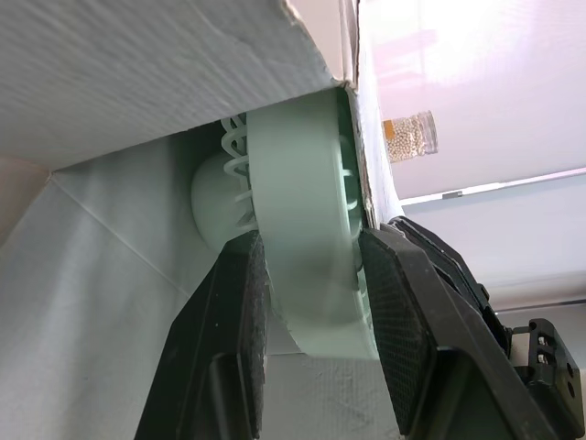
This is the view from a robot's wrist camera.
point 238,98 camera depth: 6.9 cm
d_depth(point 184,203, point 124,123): 7.3 cm
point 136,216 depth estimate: 12.1 cm
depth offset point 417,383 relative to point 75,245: -3.5 cm
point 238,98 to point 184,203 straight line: 8.9 cm
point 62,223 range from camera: 9.5 cm
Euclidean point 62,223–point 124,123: 3.8 cm
